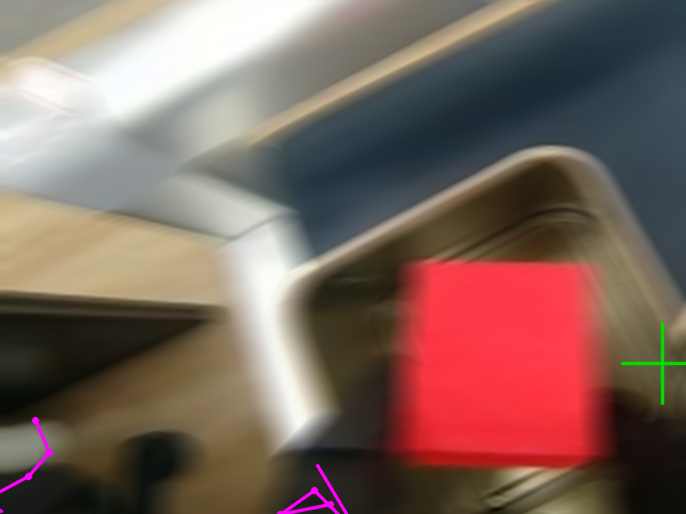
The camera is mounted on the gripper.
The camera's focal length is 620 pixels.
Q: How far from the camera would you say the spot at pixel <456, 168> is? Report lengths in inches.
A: about 7.3 inches
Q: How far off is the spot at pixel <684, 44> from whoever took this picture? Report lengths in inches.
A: about 6.4 inches
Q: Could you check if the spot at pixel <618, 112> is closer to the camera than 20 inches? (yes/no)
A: yes
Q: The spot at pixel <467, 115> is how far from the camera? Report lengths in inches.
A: about 7.3 inches
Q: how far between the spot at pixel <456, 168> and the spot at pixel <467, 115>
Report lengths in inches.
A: about 0.7 inches
